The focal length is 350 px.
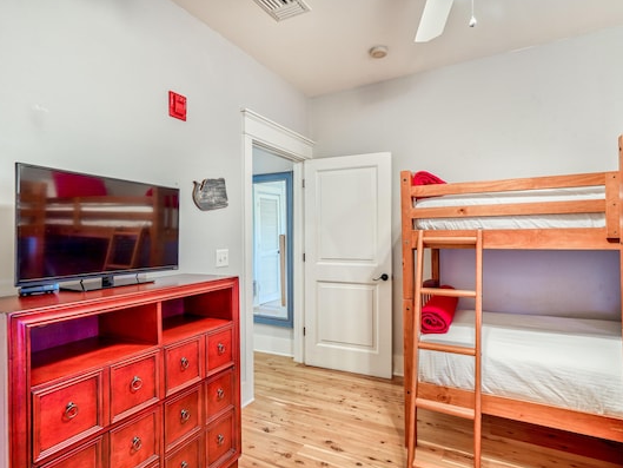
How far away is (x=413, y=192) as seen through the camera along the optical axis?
84.9 inches

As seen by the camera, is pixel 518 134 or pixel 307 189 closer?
pixel 518 134

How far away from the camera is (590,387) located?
1613 millimetres

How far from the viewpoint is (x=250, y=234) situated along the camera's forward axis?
272 cm

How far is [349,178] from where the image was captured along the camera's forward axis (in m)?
3.28

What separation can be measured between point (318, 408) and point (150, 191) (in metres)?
1.93

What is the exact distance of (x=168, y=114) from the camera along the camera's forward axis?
2135 millimetres

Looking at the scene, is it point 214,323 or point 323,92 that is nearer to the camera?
point 214,323

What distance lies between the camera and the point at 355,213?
325 centimetres

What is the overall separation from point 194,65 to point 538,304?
10.1 feet

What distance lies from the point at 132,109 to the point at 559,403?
2.70m

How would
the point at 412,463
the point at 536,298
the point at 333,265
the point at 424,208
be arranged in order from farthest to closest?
the point at 333,265
the point at 536,298
the point at 424,208
the point at 412,463

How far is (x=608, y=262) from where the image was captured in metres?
2.47

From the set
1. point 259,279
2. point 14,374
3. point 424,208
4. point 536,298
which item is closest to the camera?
point 14,374

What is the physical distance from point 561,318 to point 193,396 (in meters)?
2.54

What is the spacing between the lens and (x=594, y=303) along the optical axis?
8.24 ft

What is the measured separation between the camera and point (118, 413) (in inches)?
51.4

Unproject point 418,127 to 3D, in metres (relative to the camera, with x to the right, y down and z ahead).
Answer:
(0.98, -0.96, 3.15)

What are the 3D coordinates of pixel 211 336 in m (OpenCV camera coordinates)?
(-0.49, 0.51, 1.72)

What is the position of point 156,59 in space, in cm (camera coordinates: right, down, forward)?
(-90, -101, 206)

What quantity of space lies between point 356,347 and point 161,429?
208 cm

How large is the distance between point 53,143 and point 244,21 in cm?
147
